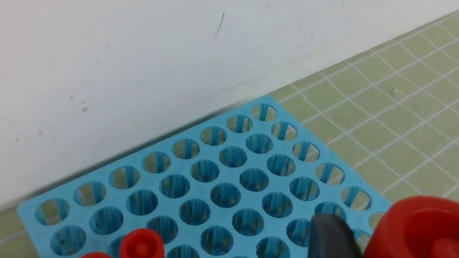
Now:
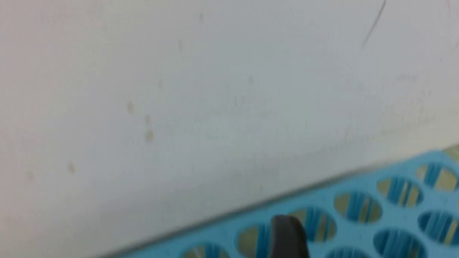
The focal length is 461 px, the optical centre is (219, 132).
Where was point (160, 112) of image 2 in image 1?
[89, 94]
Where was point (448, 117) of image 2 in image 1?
[285, 66]
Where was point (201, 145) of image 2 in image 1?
[117, 108]
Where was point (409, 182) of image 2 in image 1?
[247, 117]
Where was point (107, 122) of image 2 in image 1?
[58, 104]
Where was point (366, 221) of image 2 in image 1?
[218, 143]
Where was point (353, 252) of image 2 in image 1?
[207, 162]
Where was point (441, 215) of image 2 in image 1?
[260, 136]
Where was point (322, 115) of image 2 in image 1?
[194, 80]
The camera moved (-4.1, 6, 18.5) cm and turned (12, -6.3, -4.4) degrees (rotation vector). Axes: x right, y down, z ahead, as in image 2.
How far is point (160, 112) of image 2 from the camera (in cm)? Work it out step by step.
Match in image 1: (89, 94)
Lens distortion: small
Corrected for the turn = (89, 94) rotated by (-12, 6.3, 4.4) degrees = (142, 183)
Parallax in y = 183 − 112 = 71 px
Pixels from centre = 183 − 132 = 51 px
Depth = (focal length × move down − pixels from centre × move ahead) ÷ parallax = (461 × 6 − 51 × 18.5) ÷ 71 = (2766 − 943.5) ÷ 71 = 1822.5 ÷ 71 = 25.7 cm
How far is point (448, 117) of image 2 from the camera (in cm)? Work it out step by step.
Match in image 1: (285, 66)
Lens distortion: small
Corrected for the turn = (285, 66) rotated by (-12, 6.3, 4.4) degrees = (339, 170)
Parallax in x = 339 − 448 = -109 px
Pixels from centre = 339 − 219 = 120 px
Depth = (focal length × move right − pixels from centre × move ahead) ÷ parallax = (461 × (-4.1) − 120 × 18.5) ÷ (-109) = (-1890.1 − 2220) ÷ (-109) = -4110.1 ÷ (-109) = 37.7 cm
